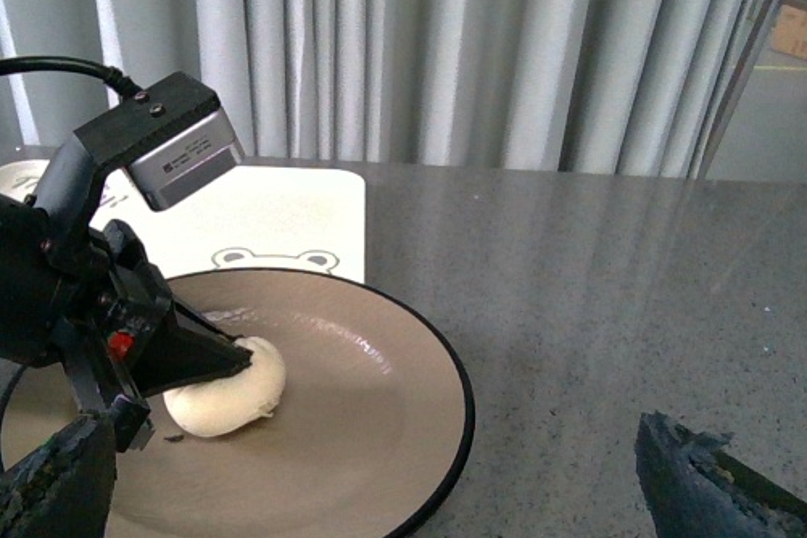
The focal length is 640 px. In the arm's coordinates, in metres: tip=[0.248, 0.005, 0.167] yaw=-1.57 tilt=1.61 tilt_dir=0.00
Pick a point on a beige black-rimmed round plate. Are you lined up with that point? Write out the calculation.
Beige black-rimmed round plate: pixel (285, 503)
Going straight down, the gripper lands: below the picture
Gap right in the picture ~ -0.025 m
Gap up in the picture ~ 0.134 m
Picture right, in the arm's axes = (cos(yaw), sin(yaw)) = (cos(-1.57), sin(-1.57)) = (0.001, -1.000)
Picture up, in the arm's axes = (-sin(yaw), cos(yaw)) = (1.000, 0.001)
Move = gap right * picture right + gap up * picture up = -0.025 * (0.001, -1.000) + 0.134 * (1.000, 0.001) = (0.134, 0.025) m
Target = tip + move = (0.248, 0.005) + (0.134, 0.025) = (0.382, 0.030) m
Distance to move = sqrt(0.134**2 + 0.025**2) = 0.136 m
Lined up (within 0.02 m)? 0.136 >= 0.02, so no
